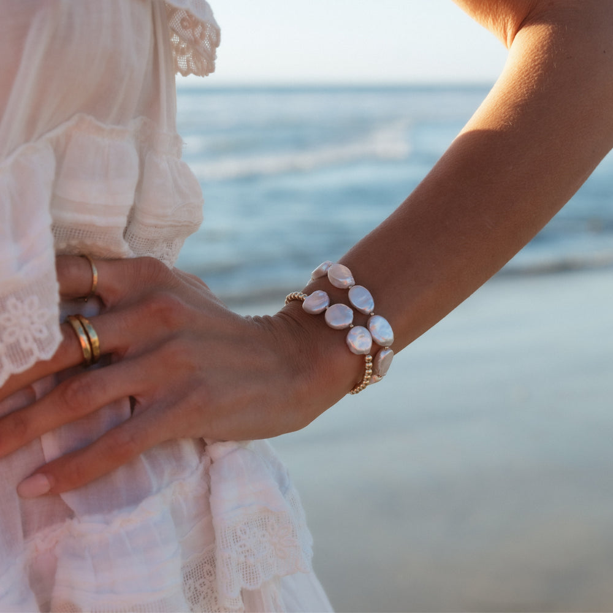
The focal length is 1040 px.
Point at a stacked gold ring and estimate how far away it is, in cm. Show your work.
Pixel: (86, 338)
Edges: (77, 315), (95, 363)
Size in the image = sqrt((95 - 77)**2 + (363 - 315)**2) = 51 px
True size ~ 2.0 cm
Distance from the camera = focal length * true size / size in the image = 1040 * 2.0 / 51 = 40.8 cm
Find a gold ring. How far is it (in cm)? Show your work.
Pixel: (92, 278)
Edges: (88, 255), (92, 295)
Size in the image = sqrt((92 - 88)**2 + (295 - 255)**2) = 40 px
True size ~ 1.6 cm
Distance from the camera = focal length * true size / size in the image = 1040 * 1.6 / 40 = 41.6 cm
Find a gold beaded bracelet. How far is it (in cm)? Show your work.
Pixel: (345, 320)
Edges: (317, 268), (385, 372)
Size in the image = sqrt((385 - 317)**2 + (372 - 268)**2) = 124 px
True size ~ 5.8 cm
Distance from the camera = focal length * true size / size in the image = 1040 * 5.8 / 124 = 48.6 cm
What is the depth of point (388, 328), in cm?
48.4
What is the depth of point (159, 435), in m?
0.41
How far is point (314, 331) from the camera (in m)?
0.48
